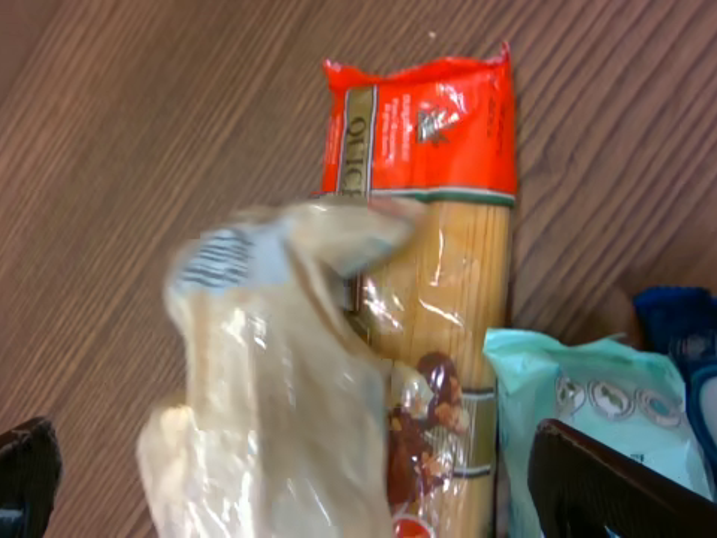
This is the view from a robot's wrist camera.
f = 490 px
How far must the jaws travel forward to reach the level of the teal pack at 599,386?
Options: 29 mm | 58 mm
58 mm
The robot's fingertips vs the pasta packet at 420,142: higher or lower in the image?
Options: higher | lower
lower
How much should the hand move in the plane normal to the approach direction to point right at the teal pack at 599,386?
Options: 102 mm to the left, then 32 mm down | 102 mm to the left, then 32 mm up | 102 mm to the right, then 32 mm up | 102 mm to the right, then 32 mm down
102 mm to the right, then 32 mm down
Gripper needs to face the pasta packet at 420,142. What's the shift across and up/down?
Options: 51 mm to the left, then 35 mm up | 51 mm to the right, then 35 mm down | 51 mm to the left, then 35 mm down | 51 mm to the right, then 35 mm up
51 mm to the right, then 35 mm up
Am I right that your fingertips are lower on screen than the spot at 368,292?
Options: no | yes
yes
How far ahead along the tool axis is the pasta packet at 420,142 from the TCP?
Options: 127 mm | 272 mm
127 mm
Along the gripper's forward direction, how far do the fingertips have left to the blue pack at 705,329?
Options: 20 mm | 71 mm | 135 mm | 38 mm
71 mm
